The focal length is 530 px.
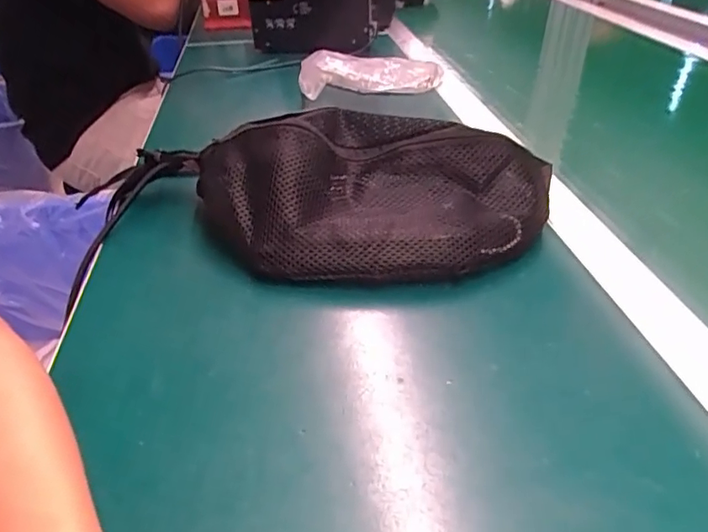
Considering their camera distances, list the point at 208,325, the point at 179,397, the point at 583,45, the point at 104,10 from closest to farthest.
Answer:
the point at 179,397, the point at 208,325, the point at 104,10, the point at 583,45

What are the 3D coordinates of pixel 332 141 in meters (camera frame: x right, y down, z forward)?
(-0.017, -0.097, 0.411)

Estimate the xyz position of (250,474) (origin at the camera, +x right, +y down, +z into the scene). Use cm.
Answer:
(-4.8, 9.8, 24.7)

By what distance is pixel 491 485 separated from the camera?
0.798ft

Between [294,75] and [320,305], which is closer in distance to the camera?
[320,305]

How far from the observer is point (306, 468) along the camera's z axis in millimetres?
251

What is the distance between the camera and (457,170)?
0.388m

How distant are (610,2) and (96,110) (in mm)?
1140

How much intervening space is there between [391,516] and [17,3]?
3.287ft

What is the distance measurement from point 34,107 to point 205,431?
91.6 centimetres

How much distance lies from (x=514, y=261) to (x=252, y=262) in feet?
0.601

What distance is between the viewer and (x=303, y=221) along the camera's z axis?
0.359m

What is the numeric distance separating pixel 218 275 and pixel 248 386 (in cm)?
11.4

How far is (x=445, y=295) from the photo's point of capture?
0.345m

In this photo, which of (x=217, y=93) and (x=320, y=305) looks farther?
(x=217, y=93)

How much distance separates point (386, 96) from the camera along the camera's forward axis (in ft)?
2.164

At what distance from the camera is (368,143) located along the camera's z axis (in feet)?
1.350

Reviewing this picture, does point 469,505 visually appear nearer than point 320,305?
Yes

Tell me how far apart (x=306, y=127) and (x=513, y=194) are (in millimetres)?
160

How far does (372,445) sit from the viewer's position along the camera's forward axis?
260 millimetres

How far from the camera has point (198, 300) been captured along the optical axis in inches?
14.33

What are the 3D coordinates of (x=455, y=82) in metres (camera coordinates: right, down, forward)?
(0.139, -0.252, 0.722)

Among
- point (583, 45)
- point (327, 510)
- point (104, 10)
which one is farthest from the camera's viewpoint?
point (583, 45)
